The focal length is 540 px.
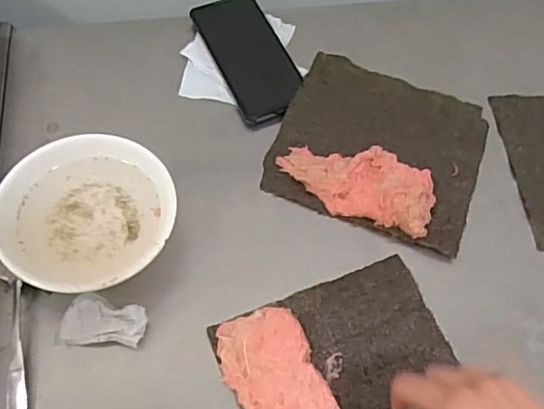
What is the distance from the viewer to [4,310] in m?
0.453

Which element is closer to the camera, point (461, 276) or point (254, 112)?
point (461, 276)

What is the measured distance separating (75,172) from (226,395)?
0.770 feet

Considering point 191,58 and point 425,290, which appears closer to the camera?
point 425,290

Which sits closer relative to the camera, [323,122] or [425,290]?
[425,290]

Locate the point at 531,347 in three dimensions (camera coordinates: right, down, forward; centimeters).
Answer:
(21.9, 12.1, 46.0)

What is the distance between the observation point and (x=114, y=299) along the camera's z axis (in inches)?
17.92

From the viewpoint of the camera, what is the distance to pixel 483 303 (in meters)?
0.477

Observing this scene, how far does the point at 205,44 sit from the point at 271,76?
0.272 ft

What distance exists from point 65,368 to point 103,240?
10.8 cm

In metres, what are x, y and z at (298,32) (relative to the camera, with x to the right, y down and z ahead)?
(0.030, -0.195, 0.617)

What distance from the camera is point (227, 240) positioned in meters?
0.492

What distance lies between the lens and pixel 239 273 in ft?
1.561

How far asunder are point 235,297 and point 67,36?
35.1cm

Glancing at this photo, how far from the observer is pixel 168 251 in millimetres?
481

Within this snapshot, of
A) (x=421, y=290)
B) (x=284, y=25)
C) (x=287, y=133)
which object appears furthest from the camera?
(x=284, y=25)

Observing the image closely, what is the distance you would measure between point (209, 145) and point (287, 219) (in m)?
0.113

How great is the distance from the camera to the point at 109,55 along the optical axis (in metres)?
0.583

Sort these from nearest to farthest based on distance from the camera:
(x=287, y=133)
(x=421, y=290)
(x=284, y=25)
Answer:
1. (x=421, y=290)
2. (x=287, y=133)
3. (x=284, y=25)

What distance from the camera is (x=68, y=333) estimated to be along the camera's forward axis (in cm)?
44.2

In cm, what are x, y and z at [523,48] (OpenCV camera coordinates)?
(28.6, -17.7, 61.9)

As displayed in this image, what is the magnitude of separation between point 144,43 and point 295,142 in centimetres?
20.5

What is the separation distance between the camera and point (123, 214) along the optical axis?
1.591ft
